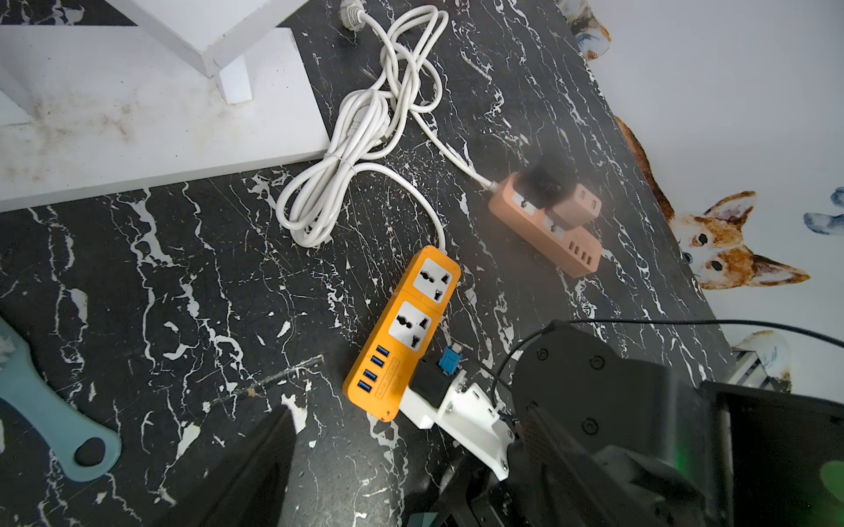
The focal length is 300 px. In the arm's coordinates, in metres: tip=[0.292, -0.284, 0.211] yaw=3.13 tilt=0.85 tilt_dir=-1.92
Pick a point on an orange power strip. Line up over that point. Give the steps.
Orange power strip: pixel (376, 383)
Spot straight below the gripper: (337, 385)
Gap right in the picture: about 0.028 m
Gap up in the picture: about 0.002 m
Picture right, in the arm's axes = (cos(yaw), sin(yaw)) = (cos(3.13), sin(3.13)) = (-1.000, 0.012)
Picture up, in the arm's axes = (-sin(yaw), cos(yaw)) = (-0.012, -1.000)
Move = gap right * picture right + gap up * picture up = 0.028 * (-1.000, 0.012) + 0.002 * (-0.012, -1.000) = (-0.028, -0.002) m
Goal = tip + move = (0.292, -0.284) + (-0.028, -0.002) = (0.264, -0.286) m
Distance to move = sqrt((-0.028)^2 + (-0.002)^2) = 0.028 m
Lined up to begin with (within 0.02 m)? 0.028 >= 0.02, so no
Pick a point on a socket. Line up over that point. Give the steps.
Socket: pixel (569, 247)
Spot straight below the gripper: (337, 385)
Gap right in the picture: about 0.270 m
Gap up in the picture: about 0.146 m
Picture right, in the arm's axes = (cos(yaw), sin(yaw)) = (cos(3.13), sin(3.13)) = (-1.000, 0.012)
Picture up, in the arm's axes = (-sin(yaw), cos(yaw)) = (-0.012, -1.000)
Move = gap right * picture right + gap up * picture up = 0.270 * (-1.000, 0.012) + 0.146 * (-0.012, -1.000) = (-0.272, -0.143) m
Goal = tip + move = (0.292, -0.284) + (-0.272, -0.143) = (0.020, -0.427) m
Distance to move = sqrt((-0.272)^2 + (-0.143)^2) = 0.307 m
Lined up to begin with (within 0.02 m)? 0.307 >= 0.02, so no
